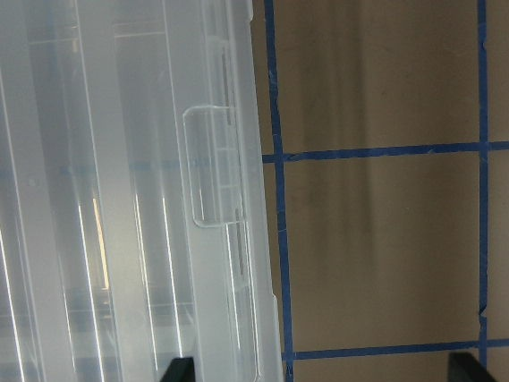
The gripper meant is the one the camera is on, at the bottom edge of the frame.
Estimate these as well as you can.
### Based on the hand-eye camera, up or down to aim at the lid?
Up

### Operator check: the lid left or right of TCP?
Left

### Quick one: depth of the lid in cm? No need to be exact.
Around 40 cm

